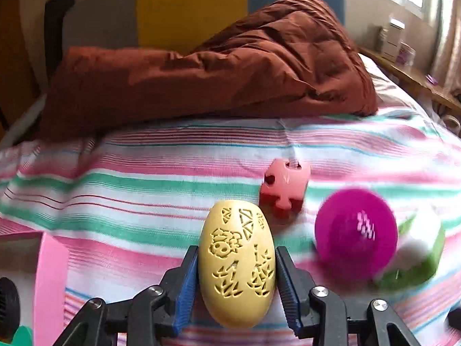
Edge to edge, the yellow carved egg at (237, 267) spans 4 centimeters.
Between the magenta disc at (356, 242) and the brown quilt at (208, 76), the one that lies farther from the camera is the brown quilt.
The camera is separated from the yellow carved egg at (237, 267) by 9 centimeters.
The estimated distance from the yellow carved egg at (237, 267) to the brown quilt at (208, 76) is 17 centimeters.
